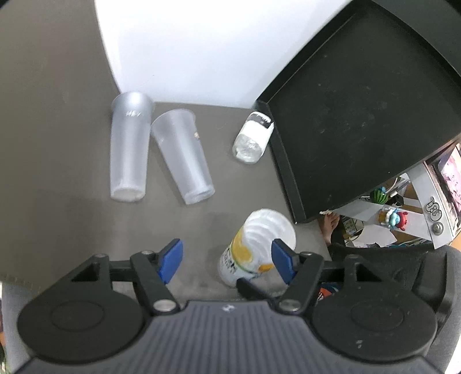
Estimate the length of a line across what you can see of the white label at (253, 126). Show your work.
Physical size ≈ 5.7 cm
Edges: (245, 121), (269, 137)
Apparent size = sqrt((269 - 245)^2 + (137 - 121)^2) = 29 px
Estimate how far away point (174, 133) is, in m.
0.337
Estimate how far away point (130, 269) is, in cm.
8.6
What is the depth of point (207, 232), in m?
0.341
